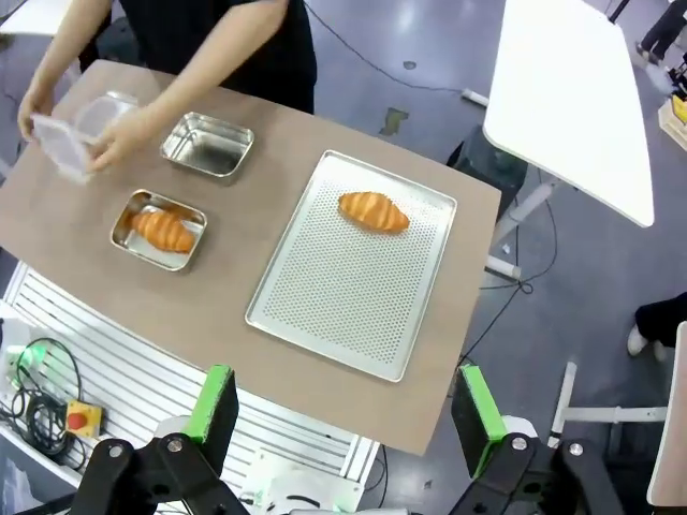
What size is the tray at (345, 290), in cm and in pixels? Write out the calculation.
Actual span ~ 30.7 cm
Edge pixels: (282, 234), (429, 293)
Span in pixels = sqrt((429 - 282)**2 + (293 - 234)**2) = 158 px
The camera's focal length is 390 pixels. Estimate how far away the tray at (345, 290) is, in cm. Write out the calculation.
Distance = focal length * actual span / span in pixels = 390 * 30.7 / 158 = 75.8 cm
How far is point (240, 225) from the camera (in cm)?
75.5
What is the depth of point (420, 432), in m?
0.66
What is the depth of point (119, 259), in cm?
70.9
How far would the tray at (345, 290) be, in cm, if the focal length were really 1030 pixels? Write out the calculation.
Distance = focal length * actual span / span in pixels = 1030 * 30.7 / 158 = 200.1 cm
